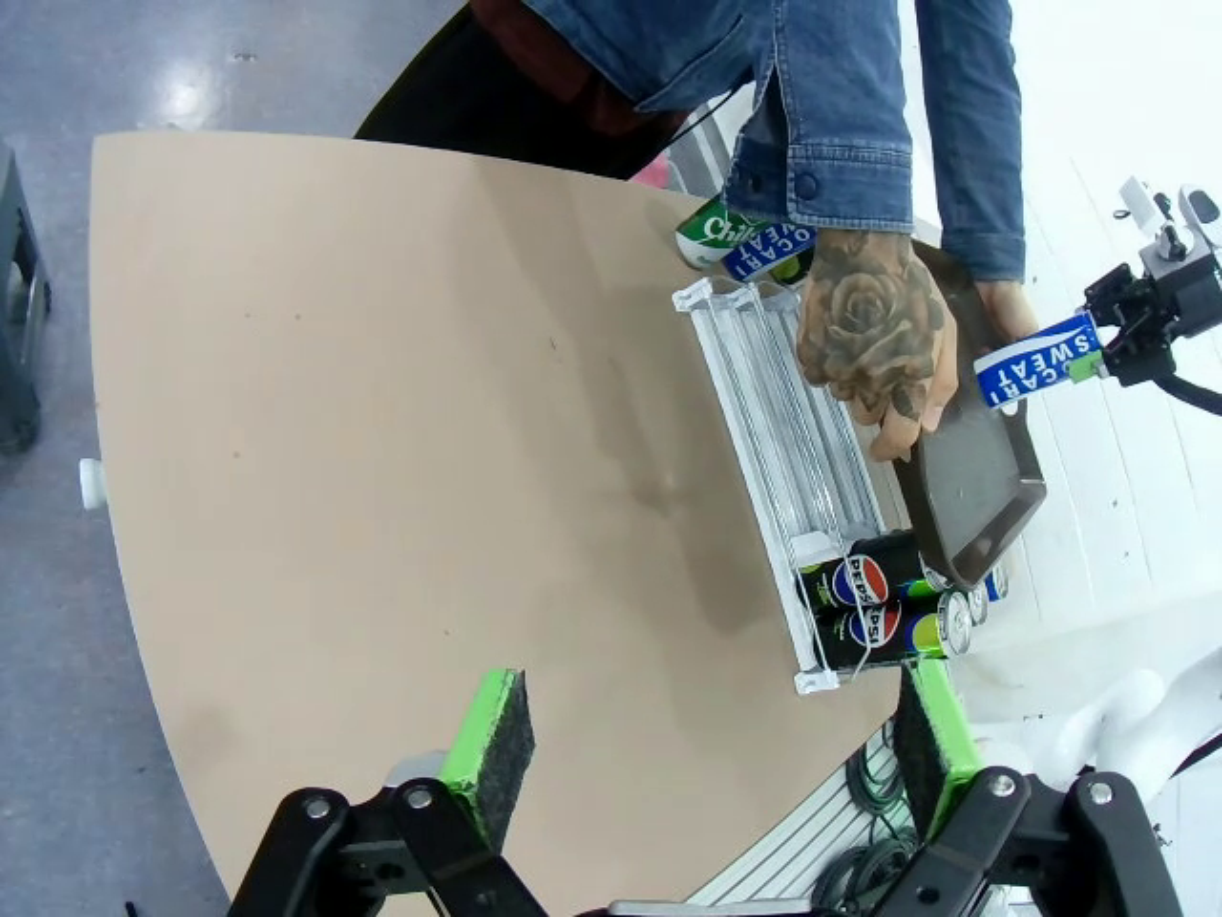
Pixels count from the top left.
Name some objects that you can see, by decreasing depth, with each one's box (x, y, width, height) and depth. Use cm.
coiled black cable: [811, 747, 109, 168]; 74.8 cm
green soda can: [676, 195, 93, 74]; 61.0 cm
black soda can: [966, 583, 25, 44]; 56.4 cm
black soda can: [796, 531, 157, 78]; 52.9 cm
black soda can: [815, 590, 157, 81]; 52.5 cm

